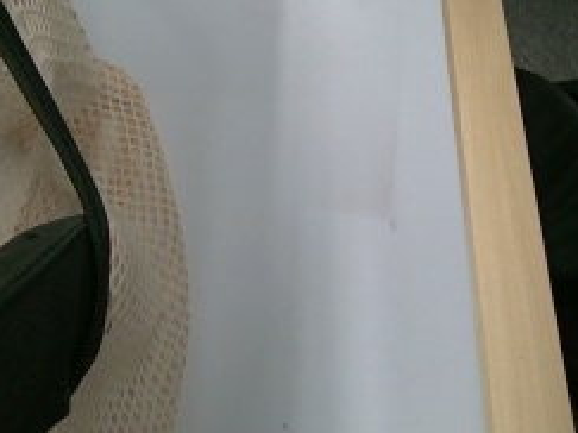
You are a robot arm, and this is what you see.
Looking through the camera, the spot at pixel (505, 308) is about 242 millimeters away.
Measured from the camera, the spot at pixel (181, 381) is 229 millimeters away.
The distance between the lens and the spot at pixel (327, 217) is 260 millimeters.
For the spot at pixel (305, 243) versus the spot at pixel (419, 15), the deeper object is the spot at pixel (419, 15).
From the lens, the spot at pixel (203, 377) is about 230 millimeters away.
